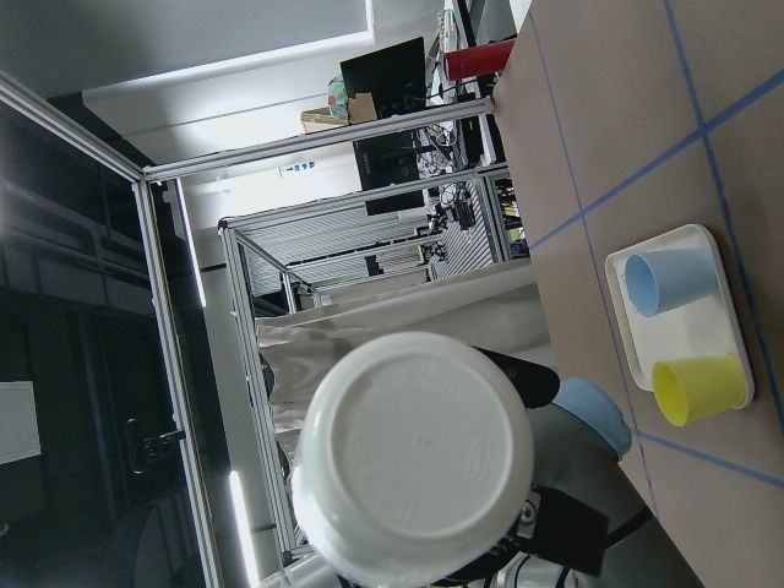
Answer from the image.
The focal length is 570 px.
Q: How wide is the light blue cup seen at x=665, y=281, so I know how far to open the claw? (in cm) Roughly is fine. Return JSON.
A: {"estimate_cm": 7}
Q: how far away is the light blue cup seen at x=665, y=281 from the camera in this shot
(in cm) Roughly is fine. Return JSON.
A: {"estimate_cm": 63}
